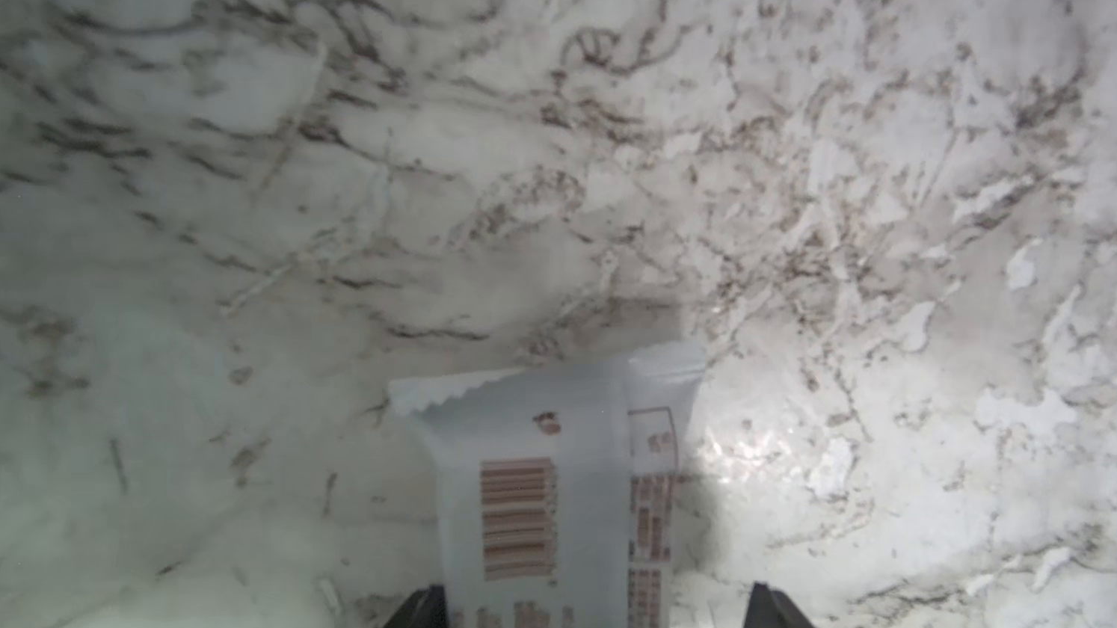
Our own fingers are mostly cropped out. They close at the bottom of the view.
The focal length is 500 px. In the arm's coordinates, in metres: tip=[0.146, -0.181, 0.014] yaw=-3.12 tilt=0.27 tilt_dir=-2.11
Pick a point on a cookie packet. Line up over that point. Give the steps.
Cookie packet: at (538, 558)
Where the gripper would land: (589, 614)
Offset right in the picture ≈ -0.010 m
Offset up in the picture ≈ 0.019 m
Picture right, in the arm's axes = (cos(yaw), sin(yaw)) = (cos(-3.12), sin(-3.12)) = (-1.000, -0.022)
Picture up, in the arm's axes = (-sin(yaw), cos(yaw)) = (0.022, -1.000)
Move = offset right × picture right + offset up × picture up = -0.010 × (-1.000, -0.022) + 0.019 × (0.022, -1.000) = (0.010, -0.019) m
New position = tip + move = (0.146, -0.181) + (0.010, -0.019) = (0.156, -0.200) m
Distance to move = √(0.010² + (-0.019)²) = 0.021 m
Lined up to begin with (within 0.02 m)? 0.021 ≥ 0.02, so no
